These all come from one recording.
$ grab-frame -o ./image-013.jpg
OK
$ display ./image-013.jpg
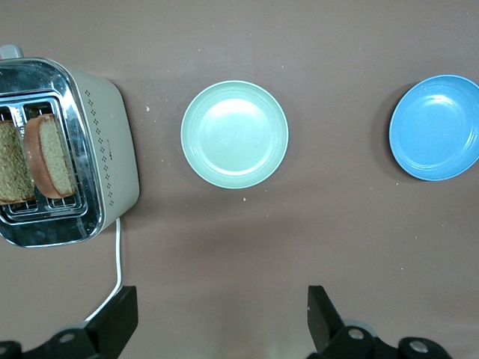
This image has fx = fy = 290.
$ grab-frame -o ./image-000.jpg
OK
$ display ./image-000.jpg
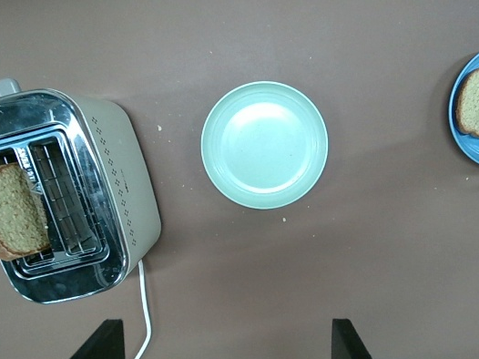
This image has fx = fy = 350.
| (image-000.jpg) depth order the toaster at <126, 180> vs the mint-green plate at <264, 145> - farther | the mint-green plate |
